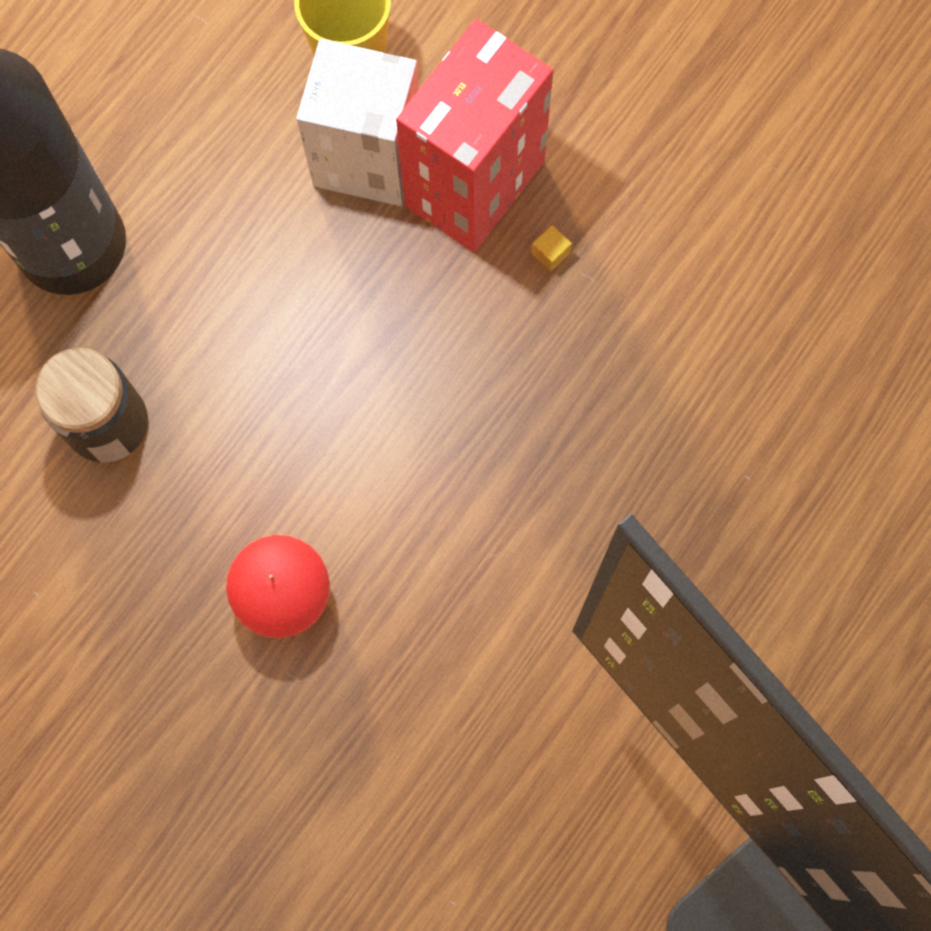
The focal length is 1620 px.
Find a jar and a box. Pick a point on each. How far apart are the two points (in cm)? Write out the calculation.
Jar: at (91, 405), depth ~ 113.6 cm
Box: at (475, 134), depth ~ 111.7 cm
Gap in the image plane ~ 32.7 cm
Depth gap = 113.6 - 111.7 = 1.9 cm
Distance = sqrt(gap in the image plane**2 + depth gap**2) = sqrt(32.7**2 + 1.9**2) = 32.8 cm
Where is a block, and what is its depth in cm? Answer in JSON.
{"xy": [551, 248], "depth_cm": 124.2}
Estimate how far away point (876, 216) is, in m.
1.269
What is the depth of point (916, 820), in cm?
116.2
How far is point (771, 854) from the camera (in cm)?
102.8
